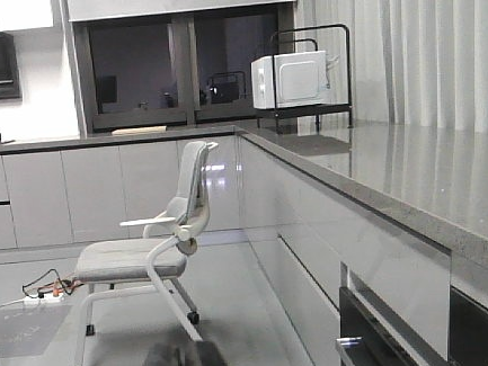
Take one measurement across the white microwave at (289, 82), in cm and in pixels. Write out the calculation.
Real size ≈ 23.7 cm
Edges: (287, 54), (292, 106)
Size in pixels = √((292 - 287)² + (106 - 54)²) = 52 px
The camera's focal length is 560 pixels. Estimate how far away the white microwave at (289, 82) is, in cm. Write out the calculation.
Distance = focal length · real size / size in pixels = 560 · 23.7 / 52 = 255.2 cm
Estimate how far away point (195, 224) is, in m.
2.11
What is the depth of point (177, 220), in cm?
214.3
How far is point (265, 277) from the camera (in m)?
3.10
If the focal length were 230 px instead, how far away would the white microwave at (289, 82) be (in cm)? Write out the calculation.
Distance = focal length · real size / size in pixels = 230 · 23.7 / 52 = 104.8 cm
